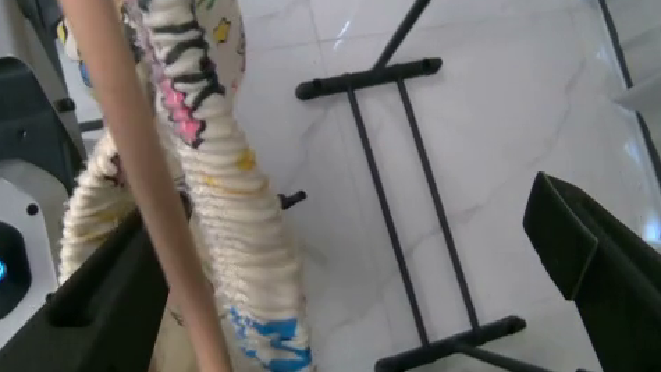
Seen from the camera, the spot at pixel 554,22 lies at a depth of 1.382 m.
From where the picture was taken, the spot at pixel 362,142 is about 1.190 m away.
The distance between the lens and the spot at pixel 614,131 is 1.356 m.
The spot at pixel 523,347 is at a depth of 1.178 m.
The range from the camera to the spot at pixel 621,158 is 1.345 m.
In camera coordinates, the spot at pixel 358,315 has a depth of 1.110 m.
